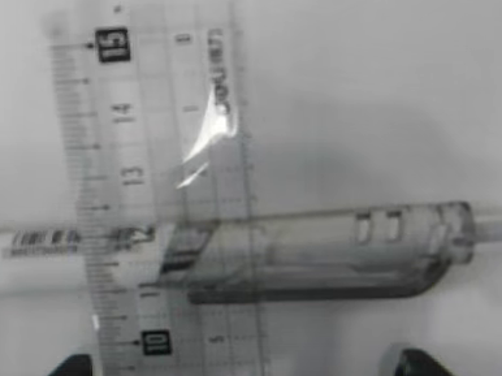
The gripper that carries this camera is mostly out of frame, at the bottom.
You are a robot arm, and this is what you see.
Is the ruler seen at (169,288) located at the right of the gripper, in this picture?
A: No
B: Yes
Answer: A
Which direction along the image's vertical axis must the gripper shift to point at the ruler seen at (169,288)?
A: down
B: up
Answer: B
